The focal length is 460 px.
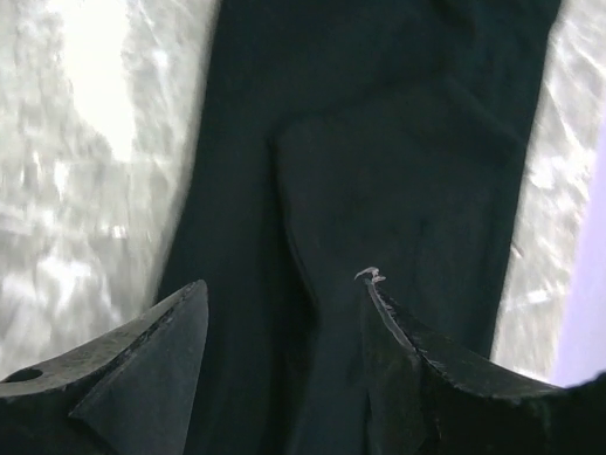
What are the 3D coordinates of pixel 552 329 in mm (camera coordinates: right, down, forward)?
(229, 93, 419)

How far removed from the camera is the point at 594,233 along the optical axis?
41.0 cm

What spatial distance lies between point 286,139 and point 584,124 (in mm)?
295

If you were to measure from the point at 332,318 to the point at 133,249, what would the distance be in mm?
122

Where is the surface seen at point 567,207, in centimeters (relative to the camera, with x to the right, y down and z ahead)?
(23.1, -1.7, 40.1)

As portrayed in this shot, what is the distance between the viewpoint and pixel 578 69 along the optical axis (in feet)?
1.238

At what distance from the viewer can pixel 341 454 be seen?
29.8 cm

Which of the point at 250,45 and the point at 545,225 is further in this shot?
the point at 545,225

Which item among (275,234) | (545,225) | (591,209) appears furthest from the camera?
(591,209)

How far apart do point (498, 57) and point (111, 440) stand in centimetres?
32.4

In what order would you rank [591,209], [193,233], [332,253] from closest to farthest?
1. [193,233]
2. [332,253]
3. [591,209]

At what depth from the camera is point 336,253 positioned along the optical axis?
26.9 cm

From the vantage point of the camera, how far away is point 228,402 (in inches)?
9.77

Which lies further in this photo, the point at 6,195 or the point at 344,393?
the point at 344,393

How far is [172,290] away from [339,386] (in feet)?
0.422

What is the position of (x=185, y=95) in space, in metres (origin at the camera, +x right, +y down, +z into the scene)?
(-0.056, -0.063, 0.220)

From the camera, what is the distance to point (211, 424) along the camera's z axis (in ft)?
0.807

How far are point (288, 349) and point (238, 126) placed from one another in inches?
4.94

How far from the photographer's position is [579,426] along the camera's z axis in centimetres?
3.7

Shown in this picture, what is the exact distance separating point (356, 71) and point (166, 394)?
208 millimetres

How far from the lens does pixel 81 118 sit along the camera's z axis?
198 mm

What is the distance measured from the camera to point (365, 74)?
0.261 m

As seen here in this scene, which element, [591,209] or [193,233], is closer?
[193,233]
